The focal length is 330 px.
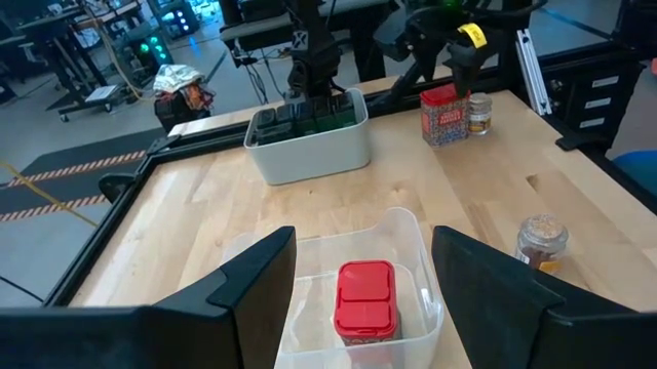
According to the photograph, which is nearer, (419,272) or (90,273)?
(419,272)

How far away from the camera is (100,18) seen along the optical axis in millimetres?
3748

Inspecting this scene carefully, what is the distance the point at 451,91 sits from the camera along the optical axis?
501 millimetres

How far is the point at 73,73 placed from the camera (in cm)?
385.9

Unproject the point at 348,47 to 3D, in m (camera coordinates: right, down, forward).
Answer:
(0.048, -0.387, 0.916)

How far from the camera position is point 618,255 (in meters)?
0.333

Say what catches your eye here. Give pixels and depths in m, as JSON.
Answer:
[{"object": "cork-topped spice jar", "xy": [540, 241], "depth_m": 0.308}, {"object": "grey tray", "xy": [311, 149], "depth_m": 0.502}, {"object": "red paprika tin", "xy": [366, 300], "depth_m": 0.259}]

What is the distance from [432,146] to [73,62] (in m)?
4.730

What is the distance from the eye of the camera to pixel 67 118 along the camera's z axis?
3.975 metres

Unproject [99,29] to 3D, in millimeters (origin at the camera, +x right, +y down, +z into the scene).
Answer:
(-2582, -1767, 3660)

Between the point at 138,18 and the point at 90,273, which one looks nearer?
the point at 90,273

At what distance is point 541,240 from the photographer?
30.7 cm

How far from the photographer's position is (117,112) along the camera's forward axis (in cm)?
374.7

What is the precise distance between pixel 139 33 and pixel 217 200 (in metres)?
4.855

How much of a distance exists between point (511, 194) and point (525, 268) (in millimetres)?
401

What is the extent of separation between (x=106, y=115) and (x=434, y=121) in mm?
4319

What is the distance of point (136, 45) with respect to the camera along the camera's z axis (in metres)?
4.311

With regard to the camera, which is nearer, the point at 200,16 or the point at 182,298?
the point at 182,298
